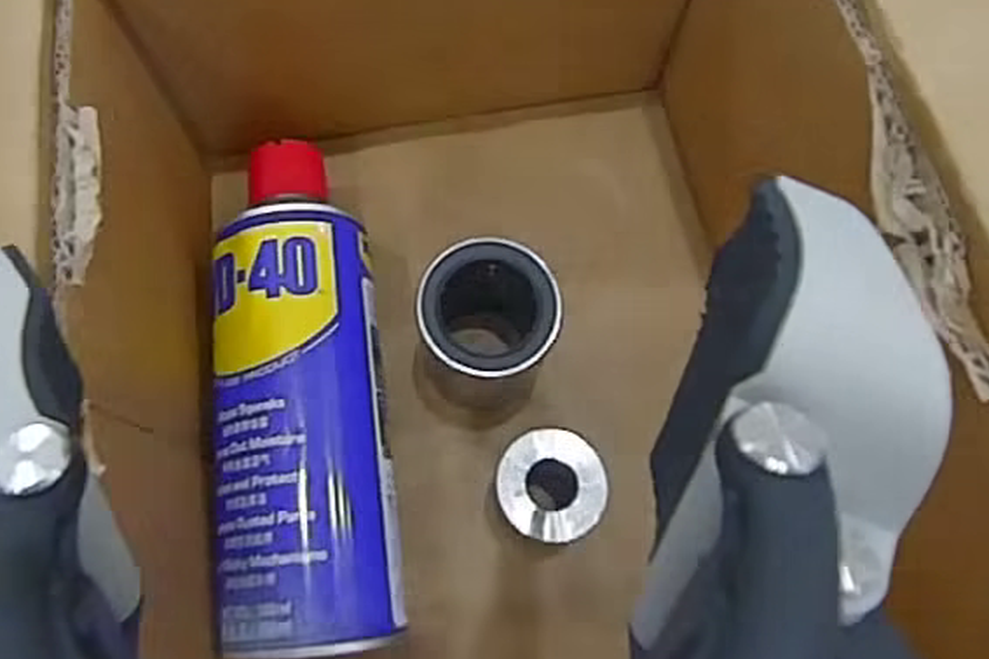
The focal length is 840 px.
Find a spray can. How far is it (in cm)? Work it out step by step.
Pixel: (302, 440)
Edges: (209, 407), (383, 393)
Size in the image = sqrt((383 - 209)^2 + (407 - 393)^2) = 175 px
Physical size ≈ 6.2 cm
Depth = focal length * physical size / size in the image = 840 * 6.2 / 175 = 29.8 cm
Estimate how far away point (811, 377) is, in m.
0.085
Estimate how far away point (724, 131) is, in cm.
32.4
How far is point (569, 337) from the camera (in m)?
0.352
